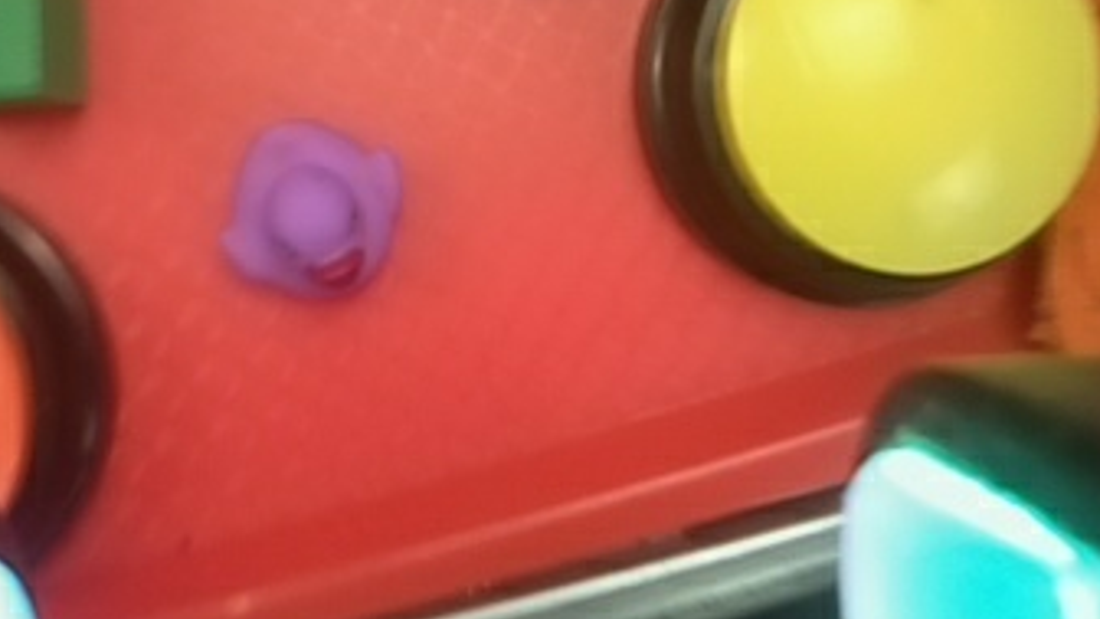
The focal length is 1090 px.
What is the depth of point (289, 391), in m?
0.213
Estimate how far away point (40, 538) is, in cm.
19.7
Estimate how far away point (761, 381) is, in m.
0.219
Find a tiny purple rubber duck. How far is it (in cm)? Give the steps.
Location: (315, 214)
Opposite edges: (293, 292), (335, 133)
Apparent size = sqrt((335 - 293)**2 + (292 - 133)**2) = 164 px
Real size ~ 3.0 cm
Distance from the camera = focal length * real size / apparent size = 1090 * 3.0 / 164 = 19.9 cm
